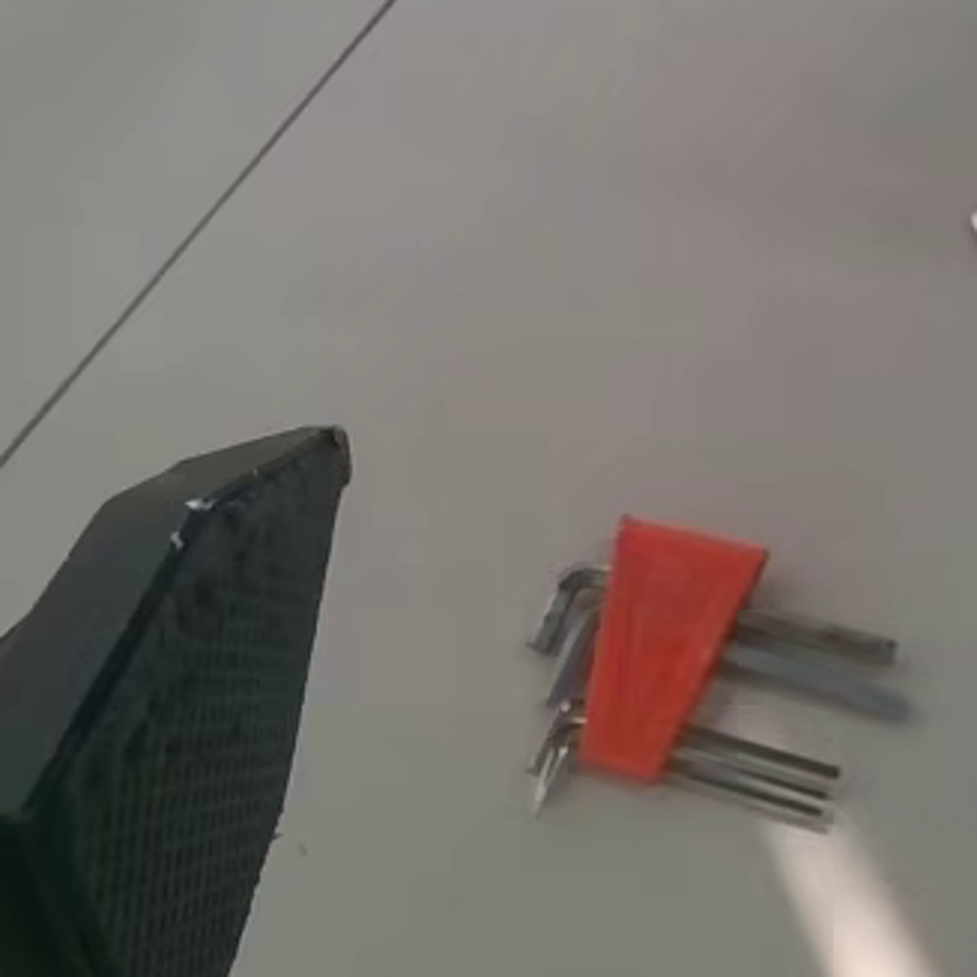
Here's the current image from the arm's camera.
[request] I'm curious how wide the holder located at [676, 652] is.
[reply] Roughly 2.2 centimeters
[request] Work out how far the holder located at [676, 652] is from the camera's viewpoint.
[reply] Roughly 21.6 centimeters
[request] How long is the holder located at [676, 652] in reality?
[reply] Roughly 4.8 centimeters
